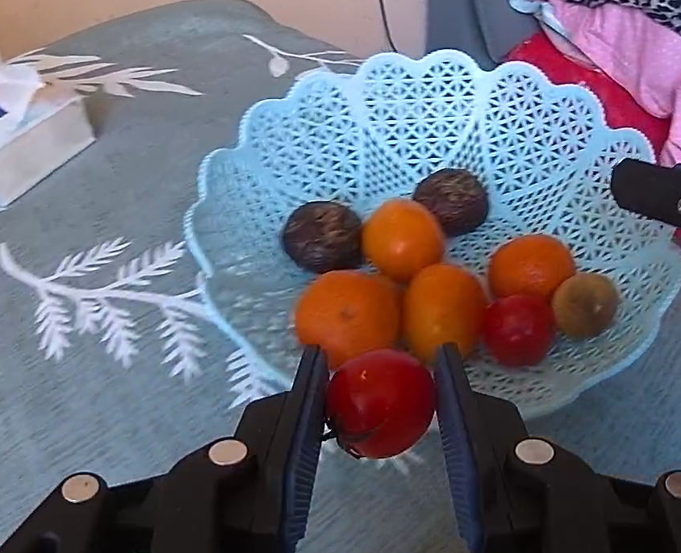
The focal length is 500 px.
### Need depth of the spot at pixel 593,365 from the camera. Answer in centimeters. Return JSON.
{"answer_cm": 15.7}

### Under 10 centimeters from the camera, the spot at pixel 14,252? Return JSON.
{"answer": false}

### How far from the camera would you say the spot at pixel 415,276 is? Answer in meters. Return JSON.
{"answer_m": 0.209}

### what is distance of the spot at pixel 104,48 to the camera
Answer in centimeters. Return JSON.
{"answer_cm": 43.5}

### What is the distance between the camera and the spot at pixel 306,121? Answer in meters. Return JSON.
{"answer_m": 0.266}

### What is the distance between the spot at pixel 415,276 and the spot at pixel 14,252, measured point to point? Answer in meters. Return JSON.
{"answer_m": 0.242}

